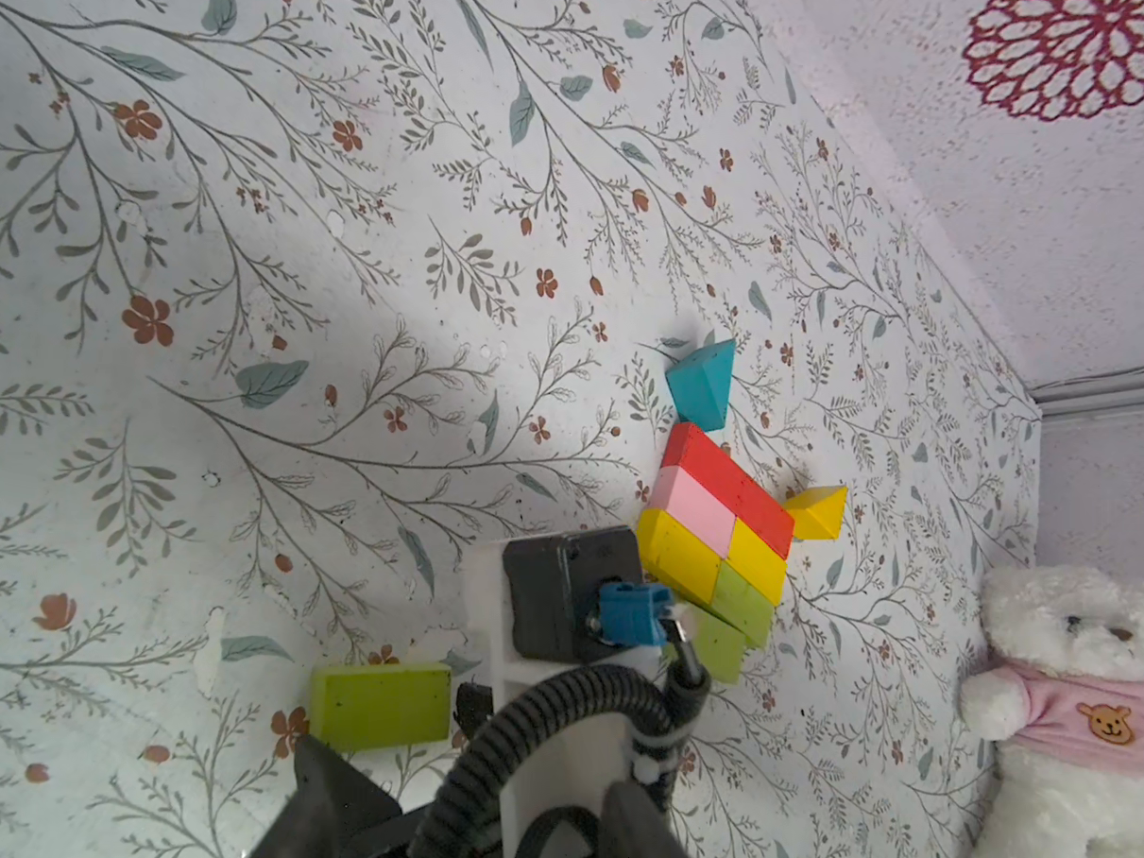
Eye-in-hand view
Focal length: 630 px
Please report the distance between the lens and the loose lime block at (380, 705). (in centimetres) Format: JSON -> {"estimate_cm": 26.3}
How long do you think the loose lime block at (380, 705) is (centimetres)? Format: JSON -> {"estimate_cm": 6.0}
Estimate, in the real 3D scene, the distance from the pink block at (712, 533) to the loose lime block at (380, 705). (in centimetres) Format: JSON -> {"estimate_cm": 22.8}
